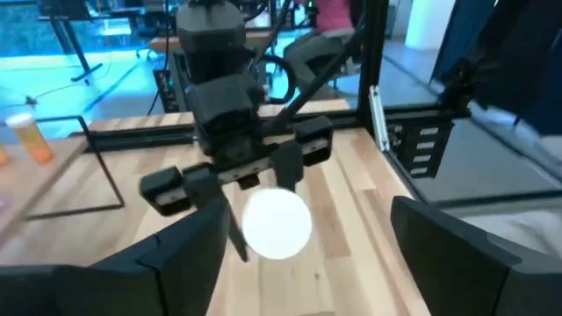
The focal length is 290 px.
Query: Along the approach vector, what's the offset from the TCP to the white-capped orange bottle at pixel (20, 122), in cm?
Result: 24.4
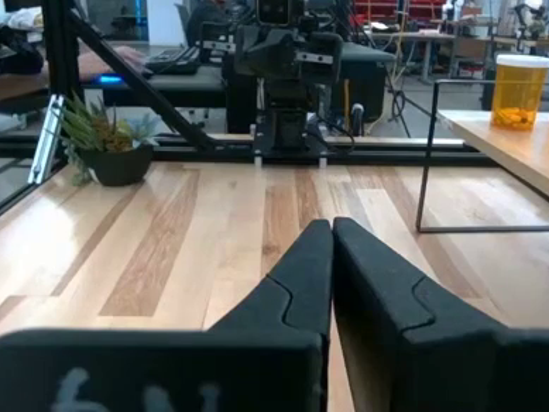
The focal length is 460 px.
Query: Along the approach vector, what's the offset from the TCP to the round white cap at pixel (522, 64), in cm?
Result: 37.7
